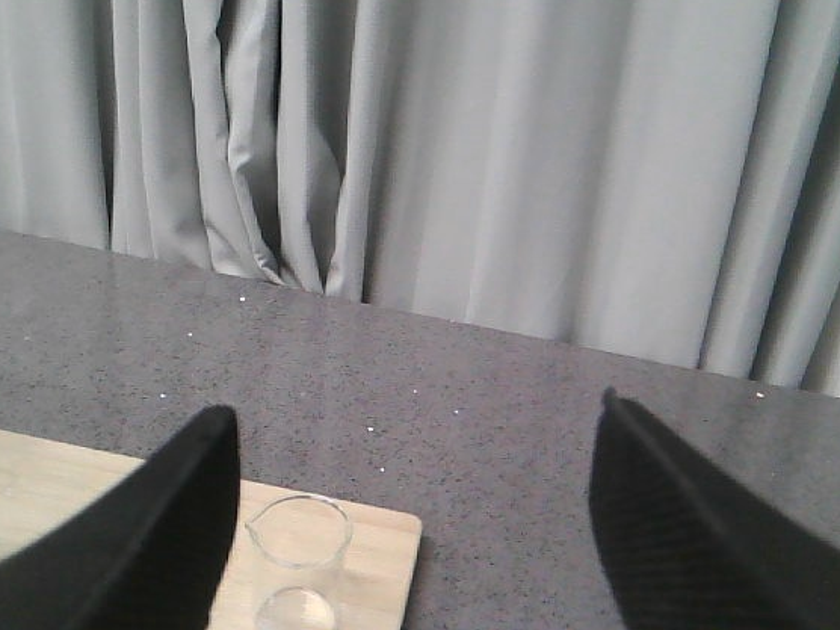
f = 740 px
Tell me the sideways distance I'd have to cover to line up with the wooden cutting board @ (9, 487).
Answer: 243 mm left
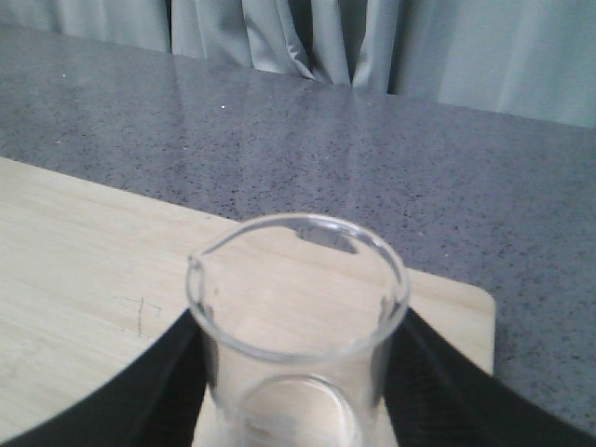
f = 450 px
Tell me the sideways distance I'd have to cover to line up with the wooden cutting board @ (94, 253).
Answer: 90 mm left
